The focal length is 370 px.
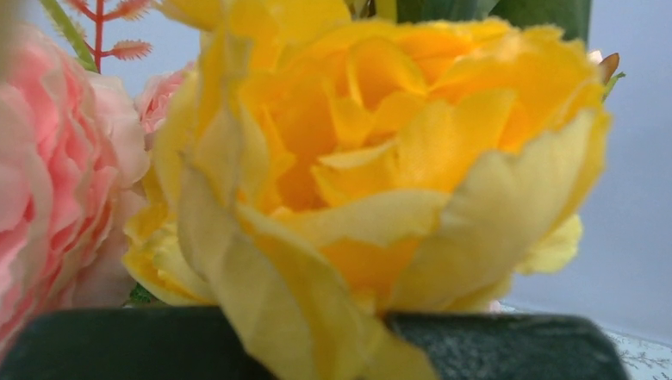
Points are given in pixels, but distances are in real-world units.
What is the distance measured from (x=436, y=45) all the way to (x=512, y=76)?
1.6 cm

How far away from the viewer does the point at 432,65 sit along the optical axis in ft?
0.251

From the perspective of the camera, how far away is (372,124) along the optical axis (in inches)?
2.90

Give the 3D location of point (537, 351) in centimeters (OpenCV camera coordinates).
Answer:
(1.7, 1.4, 3.0)

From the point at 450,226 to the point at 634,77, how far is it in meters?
0.622

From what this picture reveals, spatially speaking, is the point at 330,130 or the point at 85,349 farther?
the point at 330,130

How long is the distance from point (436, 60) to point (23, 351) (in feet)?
0.253

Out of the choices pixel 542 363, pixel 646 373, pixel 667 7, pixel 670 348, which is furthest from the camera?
pixel 670 348

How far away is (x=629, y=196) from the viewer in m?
0.569

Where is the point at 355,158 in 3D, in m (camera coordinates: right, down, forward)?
(0.004, -0.006, 0.071)

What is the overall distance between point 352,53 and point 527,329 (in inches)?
2.33

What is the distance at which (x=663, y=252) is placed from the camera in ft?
1.893

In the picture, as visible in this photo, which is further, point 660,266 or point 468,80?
point 660,266

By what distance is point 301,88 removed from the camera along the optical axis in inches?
2.85

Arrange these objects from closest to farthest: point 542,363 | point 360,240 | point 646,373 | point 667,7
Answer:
1. point 542,363
2. point 360,240
3. point 667,7
4. point 646,373

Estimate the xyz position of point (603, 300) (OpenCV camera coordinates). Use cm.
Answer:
(47.9, 19.7, 64.8)

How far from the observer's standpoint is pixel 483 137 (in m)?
0.071

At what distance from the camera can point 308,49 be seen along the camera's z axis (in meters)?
0.072

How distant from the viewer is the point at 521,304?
72.1cm

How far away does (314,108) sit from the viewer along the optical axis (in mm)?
73

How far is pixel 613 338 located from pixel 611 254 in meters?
0.157

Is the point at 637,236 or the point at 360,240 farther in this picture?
the point at 637,236

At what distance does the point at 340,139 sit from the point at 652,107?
2.086ft
